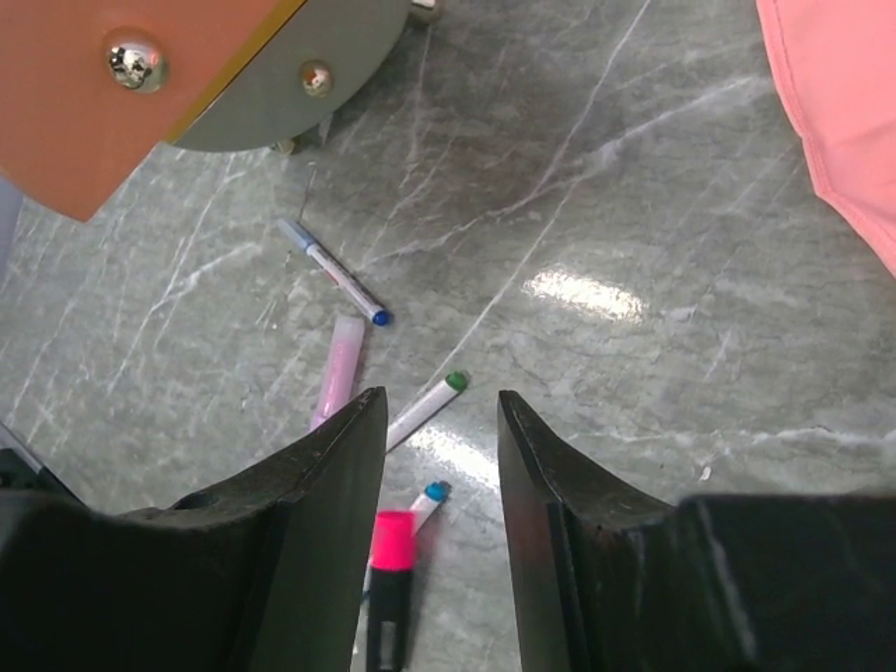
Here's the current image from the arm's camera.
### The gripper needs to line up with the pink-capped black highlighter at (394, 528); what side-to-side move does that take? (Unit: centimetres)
I'd say 3.4 centimetres to the left.

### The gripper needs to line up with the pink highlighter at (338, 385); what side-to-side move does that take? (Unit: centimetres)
I'd say 8.1 centimetres to the left.

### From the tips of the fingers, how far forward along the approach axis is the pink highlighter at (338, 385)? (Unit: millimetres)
The pink highlighter at (338, 385): 138 millimetres.

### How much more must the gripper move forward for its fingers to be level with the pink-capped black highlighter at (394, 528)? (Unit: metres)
Approx. 0.041 metres.

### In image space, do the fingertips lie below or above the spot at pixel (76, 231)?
The fingertips appear below the spot at pixel (76, 231) in the shot.

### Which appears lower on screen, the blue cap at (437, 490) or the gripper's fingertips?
The blue cap at (437, 490) is lower in the shot.

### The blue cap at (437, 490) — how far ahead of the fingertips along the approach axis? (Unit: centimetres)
6.5 centimetres.

